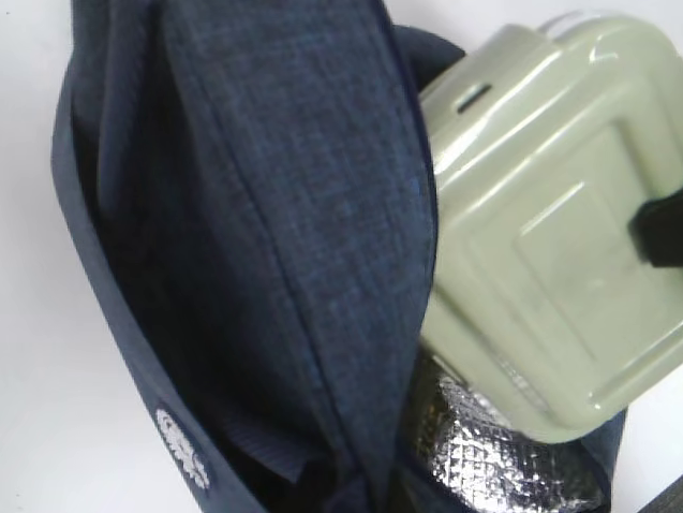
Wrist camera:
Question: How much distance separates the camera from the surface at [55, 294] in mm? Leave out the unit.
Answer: 289

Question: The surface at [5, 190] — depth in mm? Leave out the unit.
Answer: 285

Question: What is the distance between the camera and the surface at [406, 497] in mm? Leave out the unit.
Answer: 118

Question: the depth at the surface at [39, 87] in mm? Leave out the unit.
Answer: 285

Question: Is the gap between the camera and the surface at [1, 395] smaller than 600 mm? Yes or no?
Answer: Yes

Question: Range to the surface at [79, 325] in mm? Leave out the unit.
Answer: 291

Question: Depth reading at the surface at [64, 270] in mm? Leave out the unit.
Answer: 287

